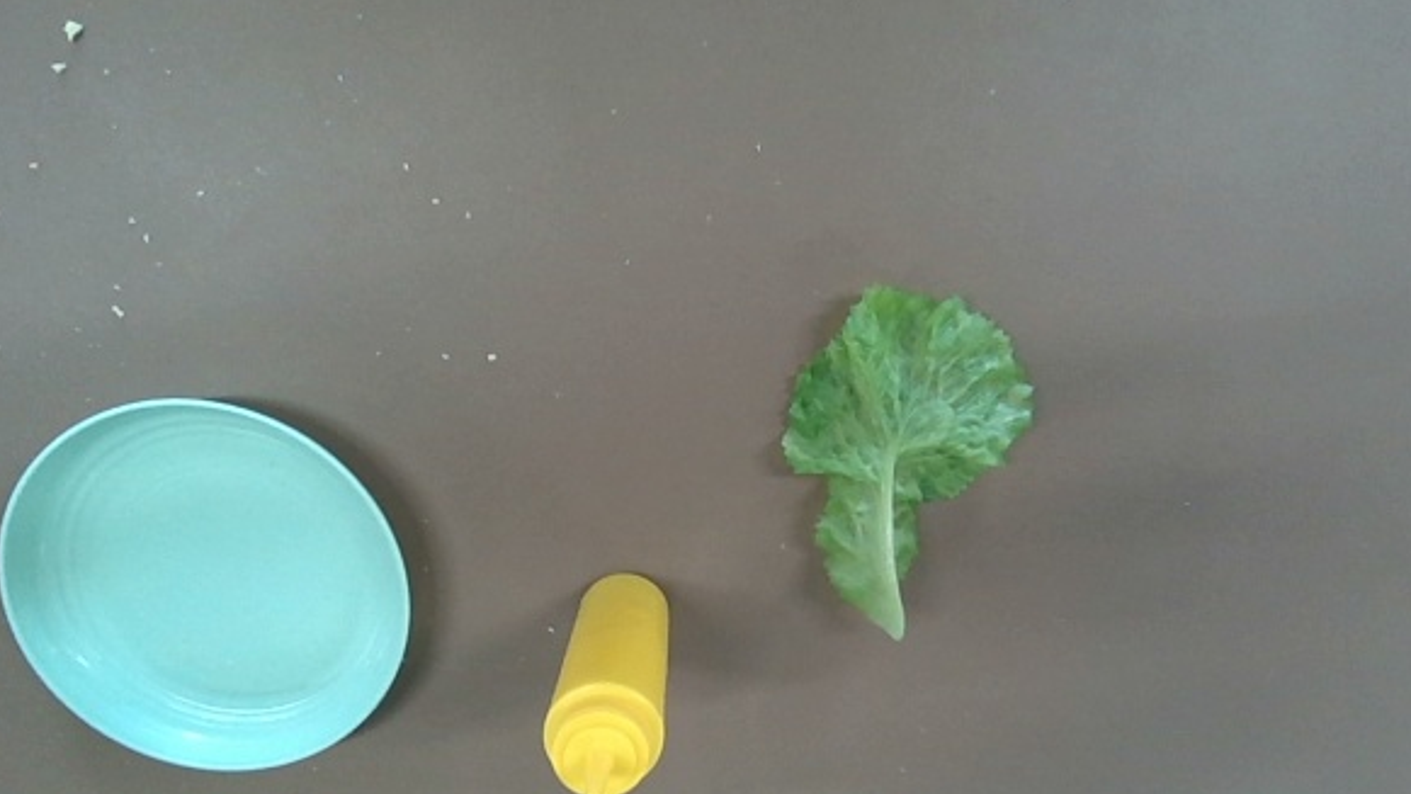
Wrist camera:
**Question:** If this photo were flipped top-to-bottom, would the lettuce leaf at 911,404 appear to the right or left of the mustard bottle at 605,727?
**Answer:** right

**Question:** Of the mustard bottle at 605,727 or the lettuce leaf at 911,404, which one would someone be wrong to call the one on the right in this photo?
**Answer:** the mustard bottle

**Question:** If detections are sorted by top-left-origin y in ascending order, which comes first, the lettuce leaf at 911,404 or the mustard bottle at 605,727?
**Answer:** the lettuce leaf

